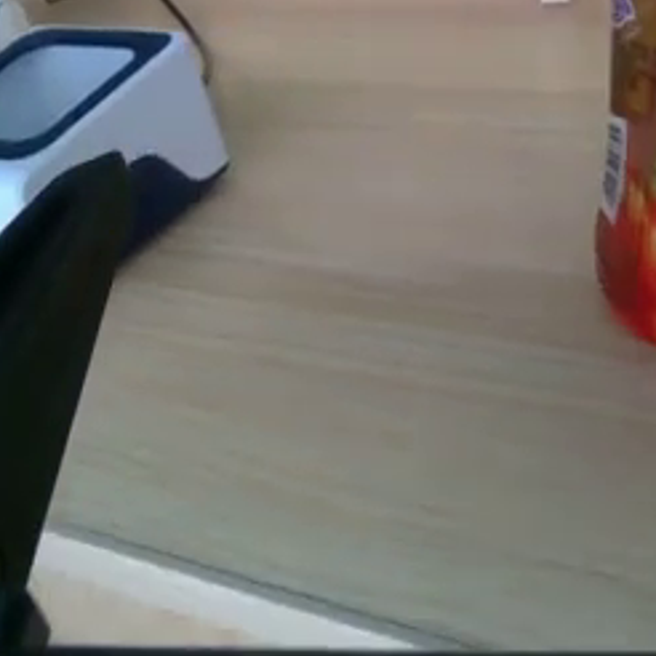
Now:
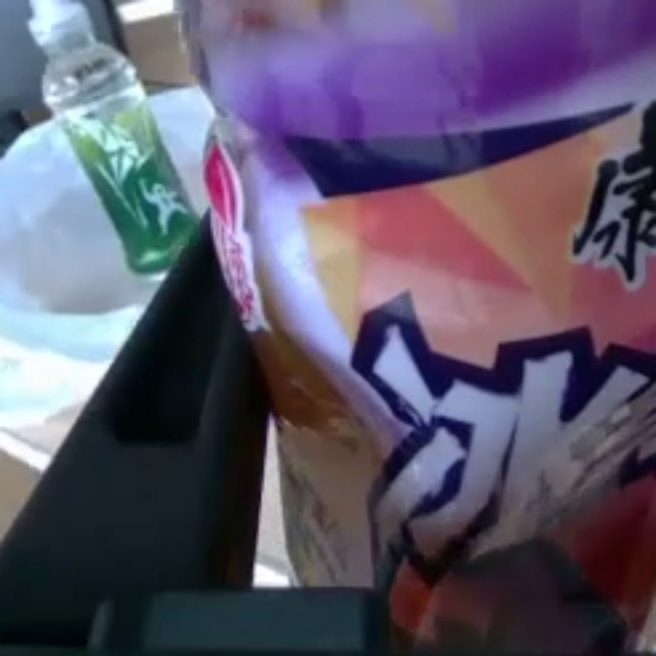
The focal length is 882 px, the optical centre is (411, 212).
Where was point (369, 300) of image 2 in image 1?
moved
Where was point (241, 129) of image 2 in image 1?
moved
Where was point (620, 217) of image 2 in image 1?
moved
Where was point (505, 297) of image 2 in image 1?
moved
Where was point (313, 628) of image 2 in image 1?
on the gripper
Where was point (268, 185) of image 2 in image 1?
moved
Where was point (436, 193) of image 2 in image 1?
moved
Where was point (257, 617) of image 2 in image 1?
on the gripper
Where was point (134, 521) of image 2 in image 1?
on the gripper
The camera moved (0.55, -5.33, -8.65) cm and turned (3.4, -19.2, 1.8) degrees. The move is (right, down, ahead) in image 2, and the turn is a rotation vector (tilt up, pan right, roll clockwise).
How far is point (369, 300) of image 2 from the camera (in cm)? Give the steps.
Same point in image 1: it moved, so can't triangulate
Depth by eye ~ 7.6 cm
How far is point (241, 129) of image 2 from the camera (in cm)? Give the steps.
Same point in image 1: it moved, so can't triangulate
Depth by eye ~ 7.6 cm
